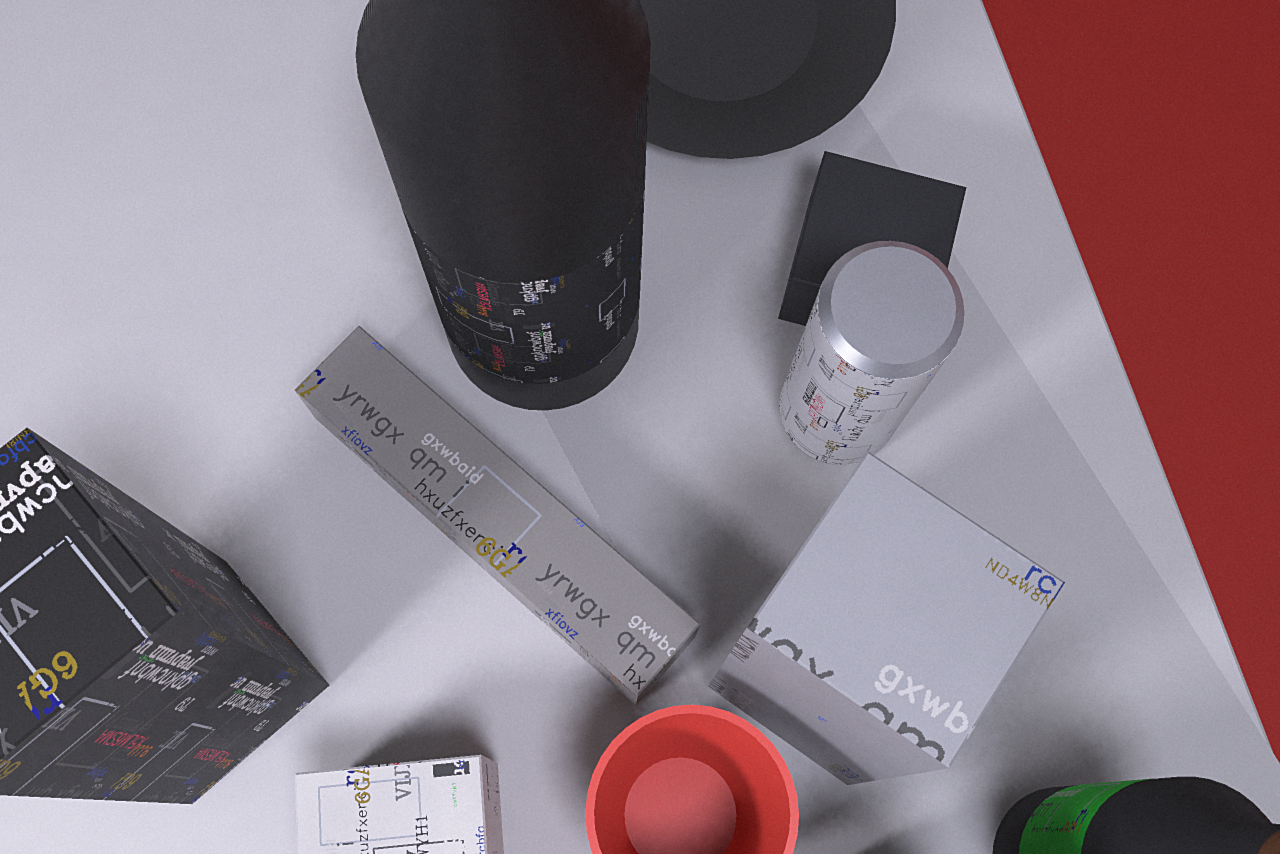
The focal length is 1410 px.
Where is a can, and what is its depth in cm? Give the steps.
Position in the image: (869, 350)
Endpoints: (811, 313), (922, 391)
Size in pixels = sqrt((922 - 811)^2 + (391 - 313)^2) = 136 px
Actual size: about 5.1 cm
Distance = focal length * actual size / size in pixels = 1410 * 5.1 / 136 = 52.9 cm
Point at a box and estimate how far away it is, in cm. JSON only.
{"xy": [125, 644], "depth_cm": 38.7}
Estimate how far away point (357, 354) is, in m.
0.59
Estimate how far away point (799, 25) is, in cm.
68.2
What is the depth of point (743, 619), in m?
0.61
